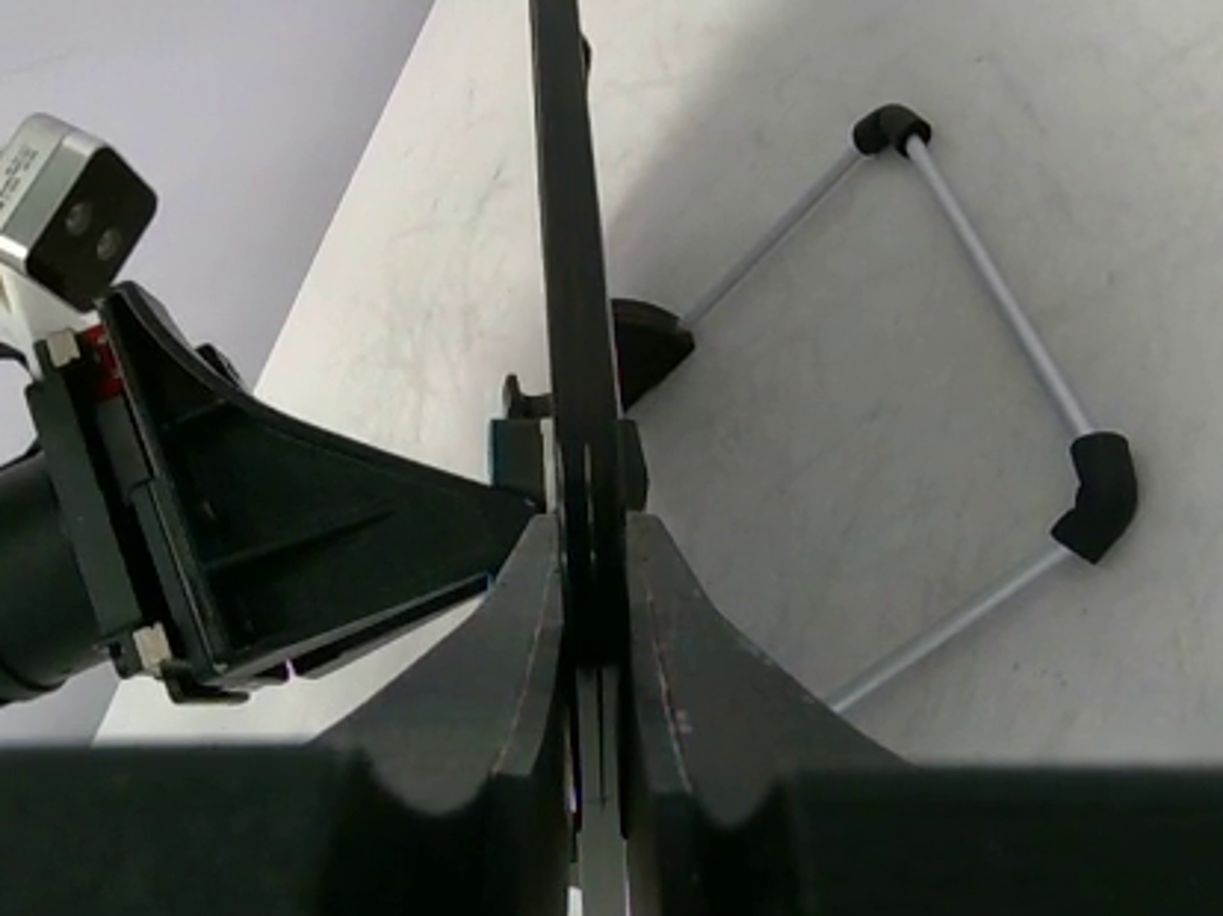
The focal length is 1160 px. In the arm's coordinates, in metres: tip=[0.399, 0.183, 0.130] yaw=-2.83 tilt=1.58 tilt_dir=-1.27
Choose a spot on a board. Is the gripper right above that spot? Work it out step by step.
Board: at (562, 101)
Spot straight below the gripper: (1121, 777)
Error right in the picture ≈ 0.031 m (measured in the arm's xy plane; from this camera angle, the point appears left of the landing spot)
Error up in the picture ≈ 0.035 m
Picture right, in the arm's axes = (cos(yaw), sin(yaw)) = (cos(-2.83), sin(-2.83)) = (-0.952, -0.307)
Picture up, in the arm's axes = (-sin(yaw), cos(yaw)) = (0.307, -0.952)
Move = error right × picture right + error up × picture up = 0.031 × (-0.952, -0.307) + 0.035 × (0.307, -0.952) = (-0.019, -0.043) m
Goal = tip + move = (0.399, 0.183) + (-0.019, -0.043) = (0.380, 0.140) m
Length of the move = √((-0.019)² + (-0.043)²) = 0.047 m
Lined up (within 0.02 m)? 0.047 ≥ 0.02, so no
